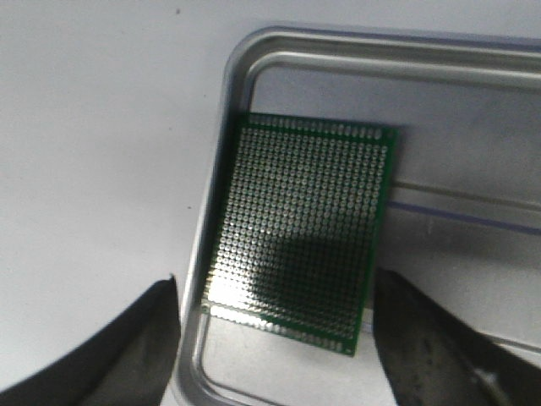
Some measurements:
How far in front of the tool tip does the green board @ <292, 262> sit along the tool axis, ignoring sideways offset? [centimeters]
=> 4.1 cm.
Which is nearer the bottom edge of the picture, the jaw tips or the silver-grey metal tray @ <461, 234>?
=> The jaw tips.
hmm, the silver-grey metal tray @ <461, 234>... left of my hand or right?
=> Right.
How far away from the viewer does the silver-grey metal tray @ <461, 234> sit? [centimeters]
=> 14.4 cm.
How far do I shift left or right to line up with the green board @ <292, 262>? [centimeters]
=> 0.6 cm to the right.
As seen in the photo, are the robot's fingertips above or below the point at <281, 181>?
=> Below.
